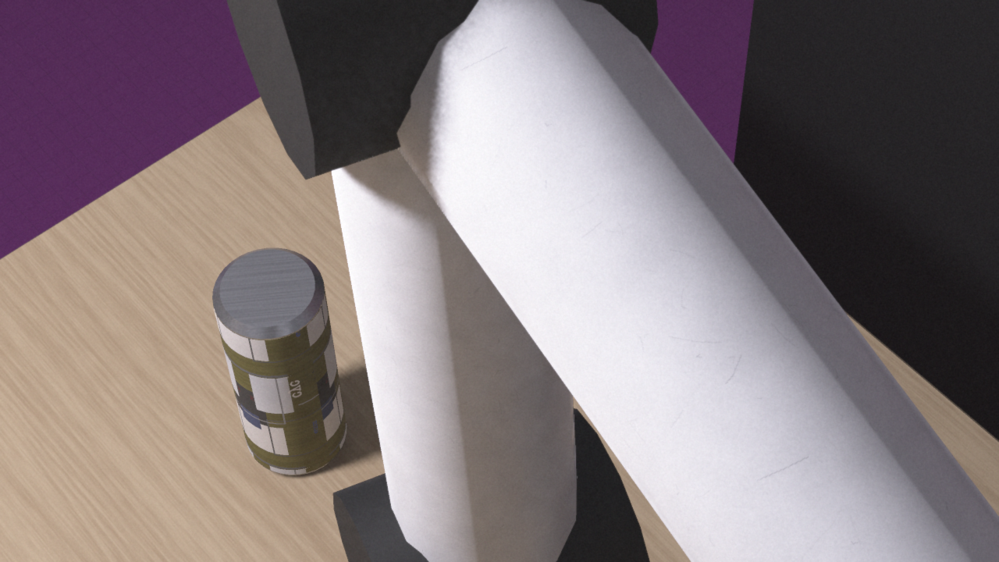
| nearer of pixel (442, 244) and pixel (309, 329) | Pixel (442, 244) |
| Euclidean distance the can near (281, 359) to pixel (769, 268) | 44.9 centimeters |
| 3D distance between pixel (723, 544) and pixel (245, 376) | 47.5 centimeters |
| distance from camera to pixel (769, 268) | 50.2 centimeters |
